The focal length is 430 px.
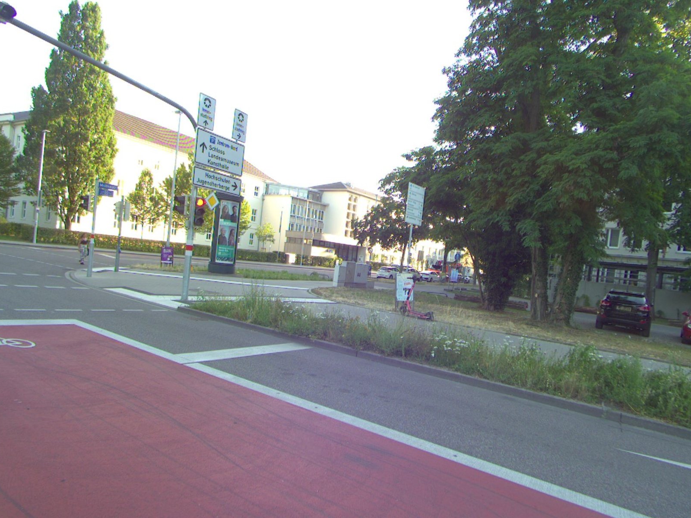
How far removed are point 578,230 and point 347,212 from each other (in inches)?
2586

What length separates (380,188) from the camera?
132ft

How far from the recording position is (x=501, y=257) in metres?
20.1

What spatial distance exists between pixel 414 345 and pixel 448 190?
12348mm

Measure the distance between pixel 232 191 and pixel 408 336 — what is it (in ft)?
26.1

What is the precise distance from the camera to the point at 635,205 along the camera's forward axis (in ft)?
42.4

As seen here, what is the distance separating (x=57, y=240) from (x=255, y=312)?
33.9 m

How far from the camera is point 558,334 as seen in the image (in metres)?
13.0

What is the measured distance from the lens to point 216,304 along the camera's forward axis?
1089cm

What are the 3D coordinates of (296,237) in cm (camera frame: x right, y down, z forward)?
(-771, -325, 6668)

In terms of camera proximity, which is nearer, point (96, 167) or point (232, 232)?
point (232, 232)

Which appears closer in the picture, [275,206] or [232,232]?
[232,232]

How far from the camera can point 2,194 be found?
3738 cm

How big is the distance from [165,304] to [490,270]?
14.7 metres

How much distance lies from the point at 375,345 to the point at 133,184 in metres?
56.1

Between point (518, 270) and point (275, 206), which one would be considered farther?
point (275, 206)

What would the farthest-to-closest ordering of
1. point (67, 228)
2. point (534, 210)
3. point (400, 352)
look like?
point (67, 228) → point (534, 210) → point (400, 352)

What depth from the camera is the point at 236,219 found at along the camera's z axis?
24.4m

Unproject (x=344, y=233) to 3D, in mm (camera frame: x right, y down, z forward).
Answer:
(-152, -4531, 78780)

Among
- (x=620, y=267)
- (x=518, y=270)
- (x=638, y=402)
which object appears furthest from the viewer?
(x=620, y=267)

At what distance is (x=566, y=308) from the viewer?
15291mm

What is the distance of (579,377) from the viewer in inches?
261

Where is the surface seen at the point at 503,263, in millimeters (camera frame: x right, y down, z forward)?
(7448, 189, 20075)
